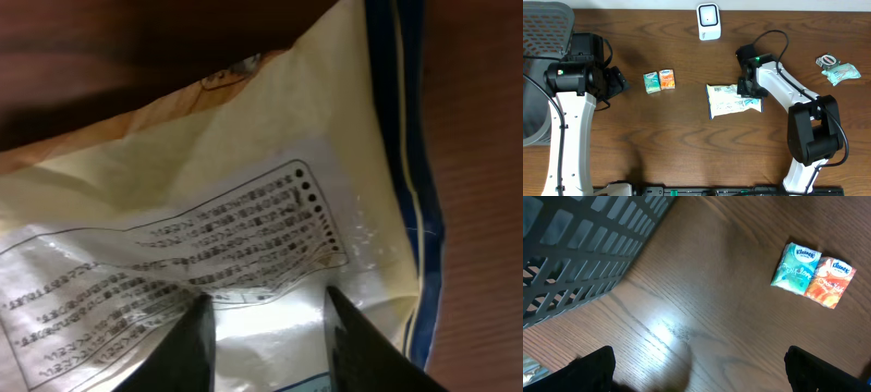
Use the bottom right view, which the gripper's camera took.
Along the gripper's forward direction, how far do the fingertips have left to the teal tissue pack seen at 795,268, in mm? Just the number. 203
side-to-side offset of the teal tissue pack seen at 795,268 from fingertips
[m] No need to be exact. 0.16 to the right
